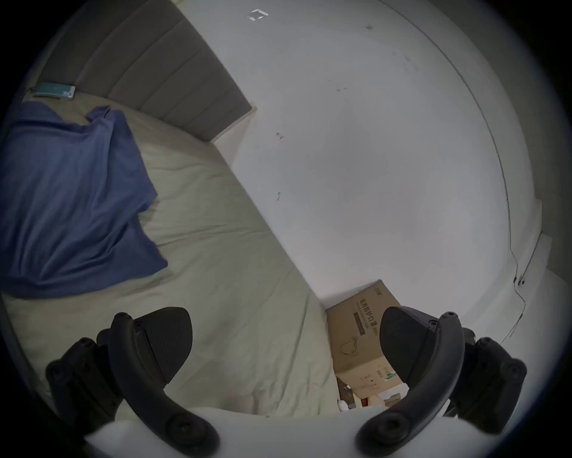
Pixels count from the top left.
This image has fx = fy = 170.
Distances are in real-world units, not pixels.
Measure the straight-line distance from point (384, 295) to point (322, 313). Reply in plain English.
Estimated: 444 mm.
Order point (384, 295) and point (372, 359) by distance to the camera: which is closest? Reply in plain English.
Point (372, 359) is closer.
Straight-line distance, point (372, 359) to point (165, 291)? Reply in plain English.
About 928 mm apart.
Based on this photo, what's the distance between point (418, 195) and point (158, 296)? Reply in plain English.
Looks like 1431 mm.
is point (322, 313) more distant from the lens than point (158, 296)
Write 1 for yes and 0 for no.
1
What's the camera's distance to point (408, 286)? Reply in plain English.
Somewhere near 1105 mm.
